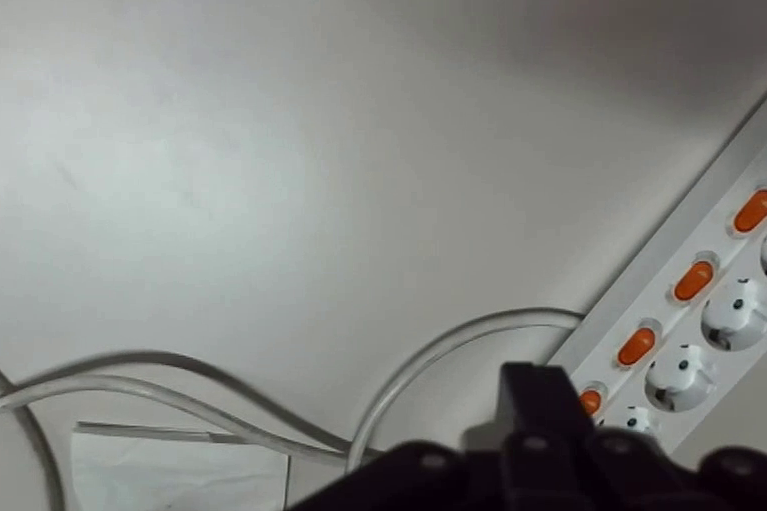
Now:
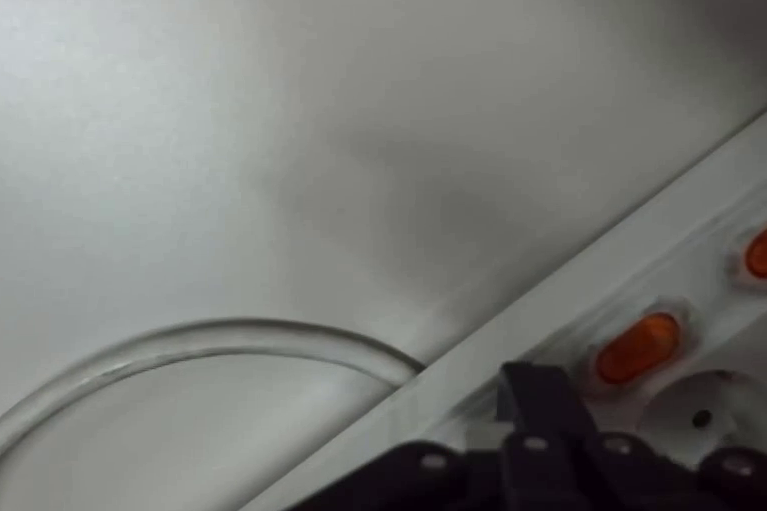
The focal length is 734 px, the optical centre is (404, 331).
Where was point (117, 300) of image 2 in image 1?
[421, 323]
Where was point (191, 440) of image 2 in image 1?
[469, 385]
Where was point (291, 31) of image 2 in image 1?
[484, 174]
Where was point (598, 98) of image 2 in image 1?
[642, 158]
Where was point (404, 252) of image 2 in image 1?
[560, 260]
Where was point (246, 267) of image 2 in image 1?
[482, 290]
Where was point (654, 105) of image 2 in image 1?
[672, 153]
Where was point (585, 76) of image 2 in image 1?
[633, 150]
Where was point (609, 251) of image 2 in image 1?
[667, 234]
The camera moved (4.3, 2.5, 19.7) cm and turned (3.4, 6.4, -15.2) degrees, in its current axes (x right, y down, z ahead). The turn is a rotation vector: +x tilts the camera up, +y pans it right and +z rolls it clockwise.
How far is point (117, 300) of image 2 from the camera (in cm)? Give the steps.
In image 1: (421, 323)
Lens distortion: small
Without the rotation = (421, 323) rotated by (-3.4, -6.4, 15.2) degrees = (335, 360)
Parallax in x = 335 − 117 = 218 px
Pixels from centre = 335 − 404 = -69 px
Depth = (focal length × move right − pixels from centre × move ahead) / parallax = (734 × 4.3 − (-69) × 19.7) / 218 = (3156.2 − (-1359.3)) / 218 = 4515.5 / 218 = 20.7 cm
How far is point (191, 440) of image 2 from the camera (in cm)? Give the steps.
In image 1: (469, 385)
Lens distortion: small
Without the rotation = (469, 385) rotated by (-3.4, -6.4, 15.2) degrees = (366, 433)
Parallax in x = 366 − 191 = 175 px
Pixels from centre = 366 − 404 = -38 px
Depth = (focal length × move right − pixels from centre × move ahead) / parallax = (734 × 4.3 − (-38) × 19.7) / 175 = (3156.2 − (-748.6)) / 175 = 3904.8 / 175 = 22.3 cm
